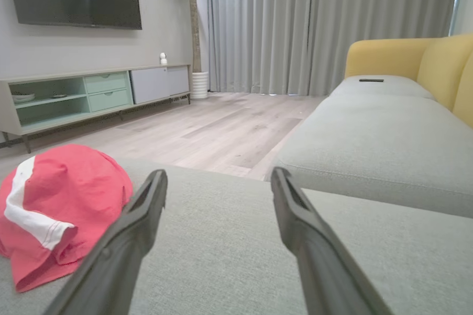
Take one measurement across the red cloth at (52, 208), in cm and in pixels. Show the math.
Physical size ≈ 18.1 cm
Edges: (10, 261), (98, 152)
Size in the image = √((98 - 10)² + (261 - 152)²) = 140 px
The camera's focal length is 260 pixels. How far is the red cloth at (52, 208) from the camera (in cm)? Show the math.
Distance = focal length · physical size / size in the image = 260 · 18.1 / 140 = 33.6 cm
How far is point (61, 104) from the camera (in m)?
2.113
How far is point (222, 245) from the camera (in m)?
0.298
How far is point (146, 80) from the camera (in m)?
2.555
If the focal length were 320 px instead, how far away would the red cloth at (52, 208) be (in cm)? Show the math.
Distance = focal length · physical size / size in the image = 320 · 18.1 / 140 = 41.4 cm
